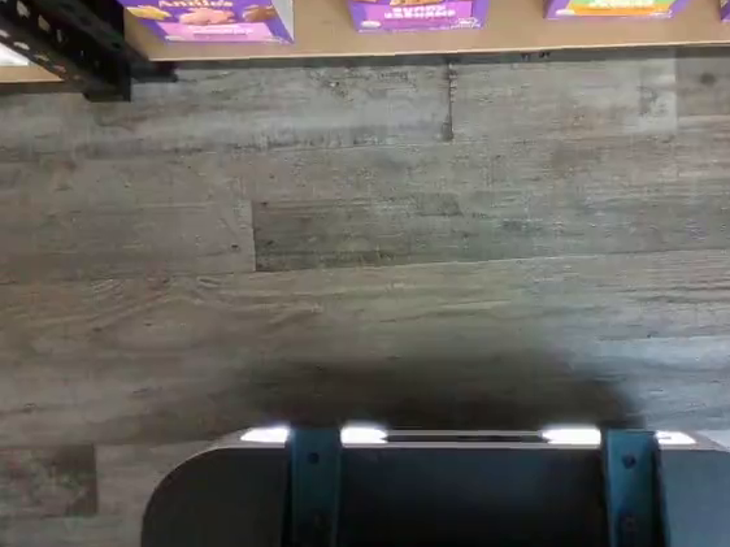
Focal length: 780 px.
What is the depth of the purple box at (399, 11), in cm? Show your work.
Actual span ≈ 13.7 cm
Edge pixels: (351, 11), (486, 11)
Span in the image = 486 - 351 = 135 px
Depth = focal length × actual span / span in the image = 780 × 13.7 / 135 = 79.2 cm
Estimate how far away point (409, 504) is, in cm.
61.4
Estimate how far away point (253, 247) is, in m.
0.929
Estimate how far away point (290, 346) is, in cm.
93.1
